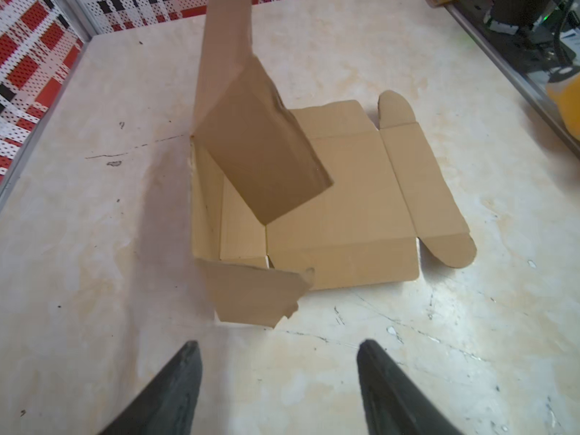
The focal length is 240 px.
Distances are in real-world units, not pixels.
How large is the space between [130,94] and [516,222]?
1.850 feet

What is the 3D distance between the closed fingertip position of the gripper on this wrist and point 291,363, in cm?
13.4

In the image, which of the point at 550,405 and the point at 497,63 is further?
the point at 497,63

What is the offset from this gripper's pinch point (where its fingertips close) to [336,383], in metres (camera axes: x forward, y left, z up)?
(0.107, -0.042, -0.076)

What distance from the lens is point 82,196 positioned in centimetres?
31.8

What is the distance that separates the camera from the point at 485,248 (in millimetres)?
241

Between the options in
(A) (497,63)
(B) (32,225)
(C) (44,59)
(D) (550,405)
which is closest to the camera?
(D) (550,405)

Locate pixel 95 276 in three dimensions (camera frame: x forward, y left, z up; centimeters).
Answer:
(26.4, 21.7, -6.1)

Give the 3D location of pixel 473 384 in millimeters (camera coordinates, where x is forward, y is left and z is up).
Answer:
(195, -141, -120)

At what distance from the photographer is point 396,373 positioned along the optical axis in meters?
0.076

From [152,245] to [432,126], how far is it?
1.199ft

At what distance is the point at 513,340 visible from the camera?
206 mm

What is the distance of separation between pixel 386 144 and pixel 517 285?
0.171 metres

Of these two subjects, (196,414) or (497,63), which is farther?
(497,63)

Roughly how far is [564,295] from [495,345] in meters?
0.077

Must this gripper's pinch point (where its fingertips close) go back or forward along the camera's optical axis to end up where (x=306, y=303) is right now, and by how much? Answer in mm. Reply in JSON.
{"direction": "forward", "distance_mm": 138}

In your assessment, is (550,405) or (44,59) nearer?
(550,405)

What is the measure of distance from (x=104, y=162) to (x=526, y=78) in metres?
0.586

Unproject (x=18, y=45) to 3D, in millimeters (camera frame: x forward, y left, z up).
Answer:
(414, 485, 287)

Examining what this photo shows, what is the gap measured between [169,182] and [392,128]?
286 mm

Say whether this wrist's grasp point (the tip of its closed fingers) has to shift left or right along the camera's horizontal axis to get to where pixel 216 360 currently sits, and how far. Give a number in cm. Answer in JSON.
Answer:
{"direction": "left", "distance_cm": 6.1}

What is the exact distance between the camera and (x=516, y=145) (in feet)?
0.956

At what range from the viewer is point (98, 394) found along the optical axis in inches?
8.34

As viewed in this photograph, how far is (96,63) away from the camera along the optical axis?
47.4cm

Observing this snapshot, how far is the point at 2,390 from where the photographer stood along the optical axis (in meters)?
0.220

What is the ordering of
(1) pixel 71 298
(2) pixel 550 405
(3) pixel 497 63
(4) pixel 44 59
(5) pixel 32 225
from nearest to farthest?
(2) pixel 550 405
(1) pixel 71 298
(5) pixel 32 225
(3) pixel 497 63
(4) pixel 44 59

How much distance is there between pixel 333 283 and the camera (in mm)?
219
